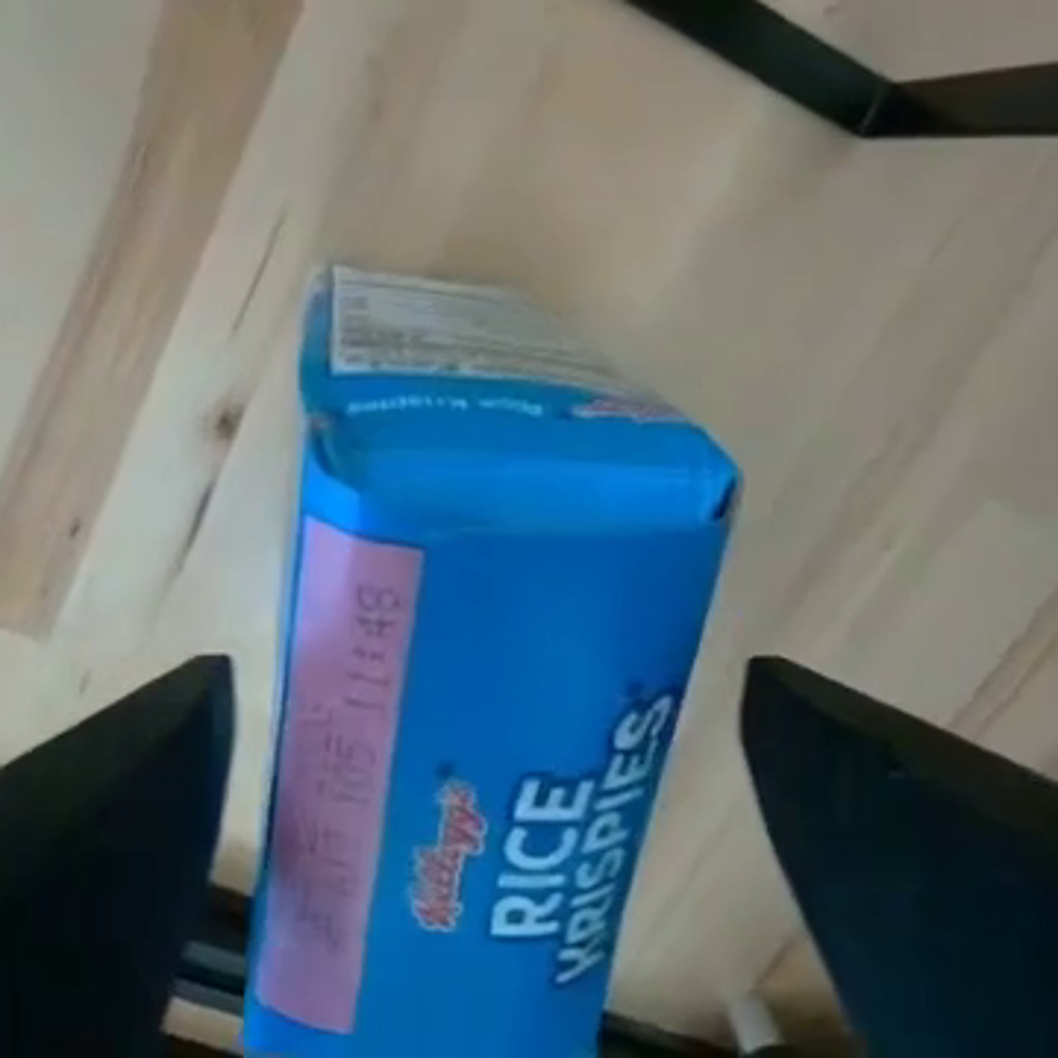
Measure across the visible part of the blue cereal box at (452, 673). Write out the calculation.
Actual span ≈ 3.6 cm
Edges: (284, 659), (680, 693)
Span in the image = √((680 - 284)² + (693 - 659)²) = 397 px
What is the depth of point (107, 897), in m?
0.072
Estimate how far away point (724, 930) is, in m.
0.264
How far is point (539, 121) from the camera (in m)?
0.183
